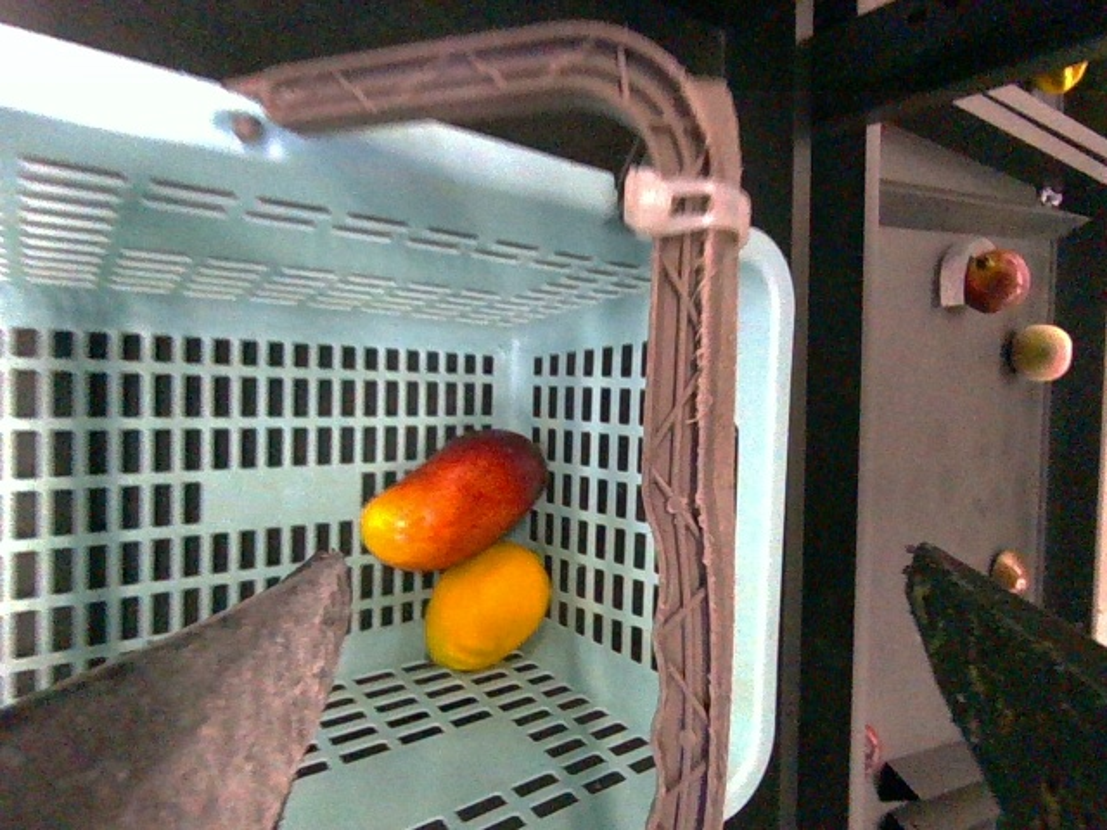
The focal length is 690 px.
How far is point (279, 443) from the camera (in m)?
0.375
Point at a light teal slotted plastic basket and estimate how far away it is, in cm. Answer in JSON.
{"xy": [255, 329], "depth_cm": 36.4}
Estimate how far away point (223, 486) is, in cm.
36.0
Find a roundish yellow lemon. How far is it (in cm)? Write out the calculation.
Location: (490, 600)
Endpoints: (426, 640), (547, 576)
Size in pixels = sqrt((547 - 426)**2 + (640 - 576)**2) = 137 px
True size ~ 8.1 cm
Distance = focal length * true size / size in pixels = 690 * 8.1 / 137 = 40.8 cm
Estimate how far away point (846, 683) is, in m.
0.650
